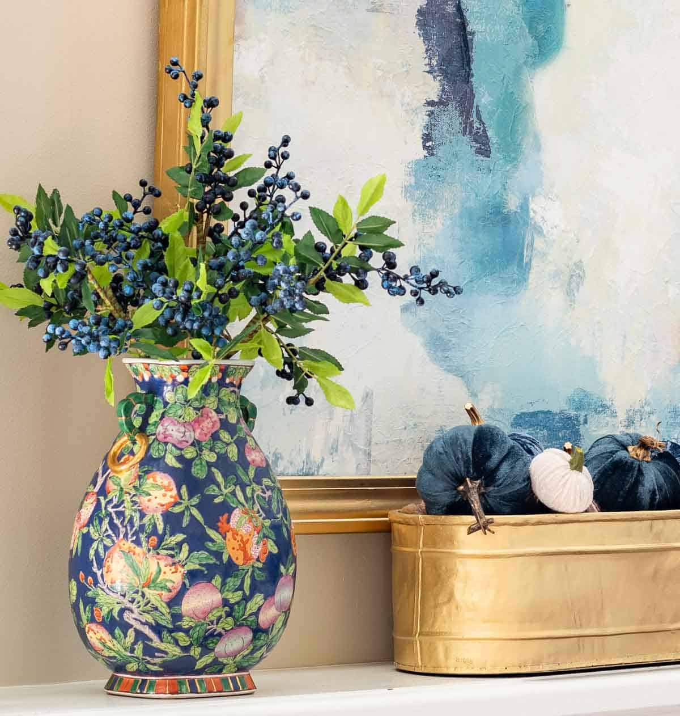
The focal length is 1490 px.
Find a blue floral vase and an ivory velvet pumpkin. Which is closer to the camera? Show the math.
Blue floral vase: pixel (183, 542), depth ≈ 137.4 cm
Ivory velvet pumpkin: pixel (562, 481), depth ≈ 158.1 cm
Comparison: 137.4 < 158.1
Closer to the camera: blue floral vase
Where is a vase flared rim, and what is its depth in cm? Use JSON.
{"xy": [185, 362], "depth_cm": 141.9}
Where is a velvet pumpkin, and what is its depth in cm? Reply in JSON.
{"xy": [475, 473], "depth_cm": 155.8}
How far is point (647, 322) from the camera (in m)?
1.857
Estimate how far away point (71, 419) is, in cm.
153.6
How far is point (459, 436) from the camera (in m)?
1.561
